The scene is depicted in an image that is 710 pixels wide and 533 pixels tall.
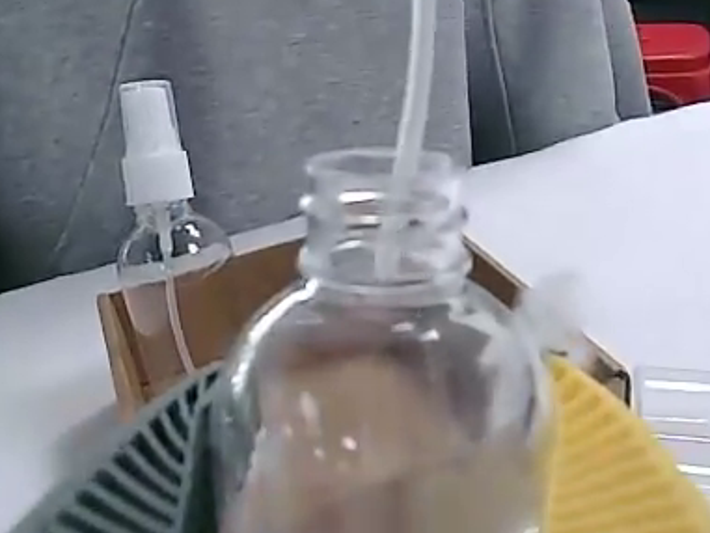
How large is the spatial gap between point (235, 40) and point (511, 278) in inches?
8.71

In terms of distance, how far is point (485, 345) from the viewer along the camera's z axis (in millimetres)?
105

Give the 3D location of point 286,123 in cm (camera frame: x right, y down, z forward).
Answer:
(-4.0, -8.3, 48.3)

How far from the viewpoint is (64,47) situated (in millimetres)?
438

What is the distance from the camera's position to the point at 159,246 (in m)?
0.30

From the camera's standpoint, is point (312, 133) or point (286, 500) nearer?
point (286, 500)

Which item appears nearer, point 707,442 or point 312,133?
point 707,442

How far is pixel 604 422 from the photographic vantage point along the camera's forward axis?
0.10 m

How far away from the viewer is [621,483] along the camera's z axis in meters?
0.10

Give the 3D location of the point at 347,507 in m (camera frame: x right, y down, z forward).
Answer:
(-0.001, 0.028, 0.099)

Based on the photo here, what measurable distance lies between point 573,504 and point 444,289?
2.8cm

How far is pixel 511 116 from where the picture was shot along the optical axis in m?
0.57

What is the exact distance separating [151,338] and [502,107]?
0.34 m

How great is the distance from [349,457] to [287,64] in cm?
39.7

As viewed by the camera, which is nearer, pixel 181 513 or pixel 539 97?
pixel 181 513

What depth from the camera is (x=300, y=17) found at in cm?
46.1

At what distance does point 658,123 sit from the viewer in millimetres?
576

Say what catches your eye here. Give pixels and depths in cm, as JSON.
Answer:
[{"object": "open bottle", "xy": [373, 397], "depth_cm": 9.9}]
